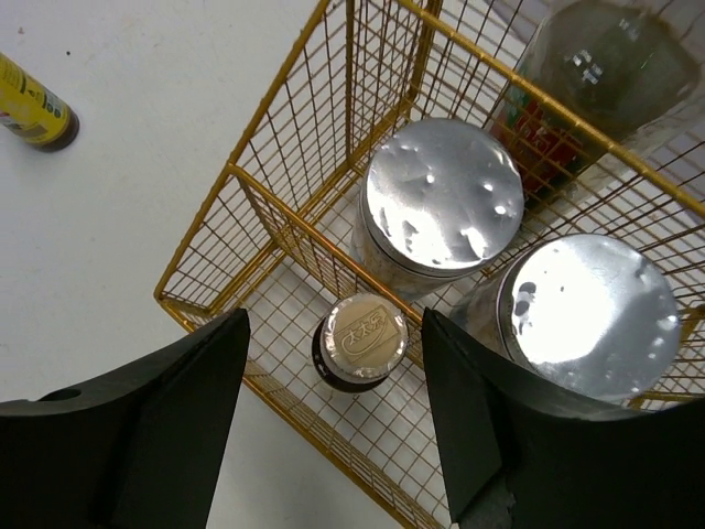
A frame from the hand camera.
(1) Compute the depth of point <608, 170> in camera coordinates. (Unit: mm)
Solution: 152
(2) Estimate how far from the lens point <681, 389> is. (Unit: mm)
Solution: 308
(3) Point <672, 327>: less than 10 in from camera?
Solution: Yes
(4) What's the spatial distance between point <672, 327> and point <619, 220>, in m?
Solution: 0.231
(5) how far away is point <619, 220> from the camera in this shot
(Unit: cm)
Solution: 33.8
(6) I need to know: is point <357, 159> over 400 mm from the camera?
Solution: No
